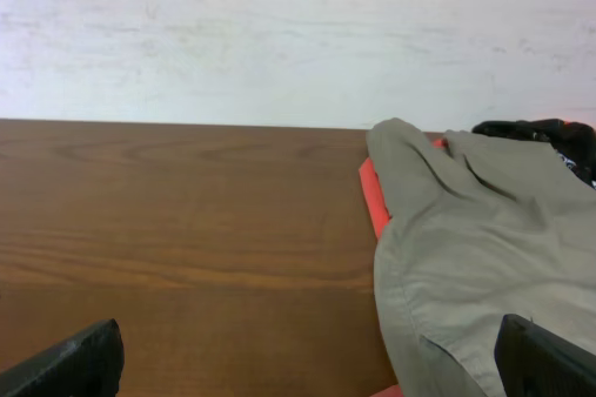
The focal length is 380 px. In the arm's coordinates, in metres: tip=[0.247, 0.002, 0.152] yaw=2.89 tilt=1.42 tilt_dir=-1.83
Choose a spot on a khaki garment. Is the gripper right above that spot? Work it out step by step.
Khaki garment: pixel (506, 241)
Spot straight below the gripper: below the picture
Error right in the picture ~ 0.181 m
Error up in the picture ~ 0.214 m
Picture right, in the arm's axes = (cos(yaw), sin(yaw)) = (cos(2.89), sin(2.89)) = (-0.969, 0.249)
Picture up, in the arm's axes = (-sin(yaw), cos(yaw)) = (-0.249, -0.969)
Move = error right * picture right + error up * picture up = 0.181 * (-0.969, 0.249) + 0.214 * (-0.249, -0.969) = (-0.229, -0.162) m
Goal = tip + move = (0.247, 0.002) + (-0.229, -0.162) = (0.018, -0.160) m
Distance to move = sqrt((-0.229)**2 + (-0.162)**2) = 0.281 m
Lined up (within 0.02 m)? 0.281 >= 0.02, so no
